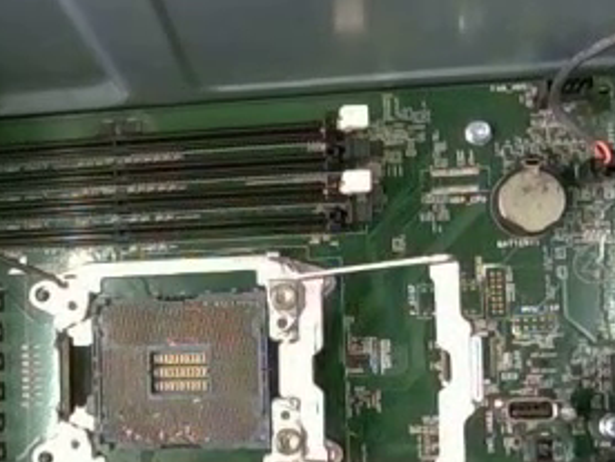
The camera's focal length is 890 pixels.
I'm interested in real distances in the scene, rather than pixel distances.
Q1. Report the point-to-point distance between pixel [529, 242] and pixel [290, 295].
A1. ~0.074m

Q2. I'd like the distance from the camera to pixel [324, 293].
A2. ~0.273m

Q3. What's the range from the camera to pixel [529, 242]?
A3. ~0.284m

Q4. Depth reading at pixel [65, 282]?
A4. ~0.283m

Q5. Calculate the distance from pixel [518, 231] to pixel [65, 282].
A5. ~0.143m

